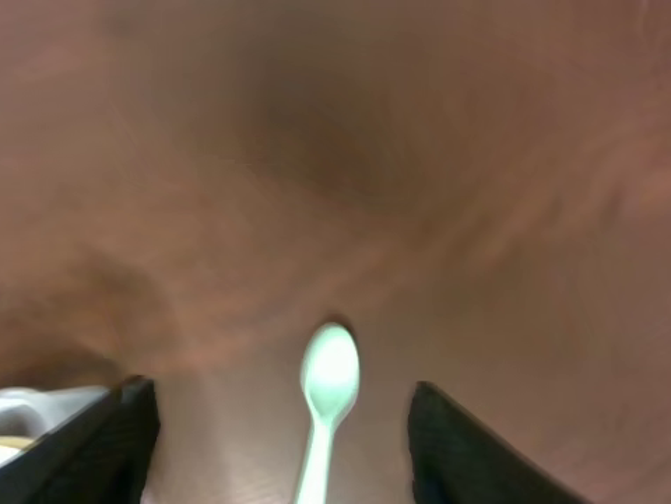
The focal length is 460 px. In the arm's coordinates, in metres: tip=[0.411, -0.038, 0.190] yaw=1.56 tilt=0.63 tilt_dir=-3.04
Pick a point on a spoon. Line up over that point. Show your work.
Spoon: pixel (329, 375)
Spot straight below the gripper: (302, 365)
Gap right in the picture ≈ 0.016 m
Gap up in the picture ≈ -0.006 m
Picture right, in the arm's axes = (cos(yaw), sin(yaw)) = (cos(1.56), sin(1.56)) = (0.011, 1.000)
Picture up, in the arm's axes = (-sin(yaw), cos(yaw)) = (-1.000, 0.011)
Move = gap right * picture right + gap up * picture up = 0.016 * (0.011, 1.000) + (-0.006) * (-1.000, 0.011) = (0.006, 0.016) m
New position = tip + move = (0.411, -0.038) + (0.006, 0.016) = (0.417, -0.022) m
Length of the move = sqrt(0.006^2 + 0.016^2) = 0.017 m
Lined up to begin with (within 0.02 m)? 0.017 < 0.02, so yes
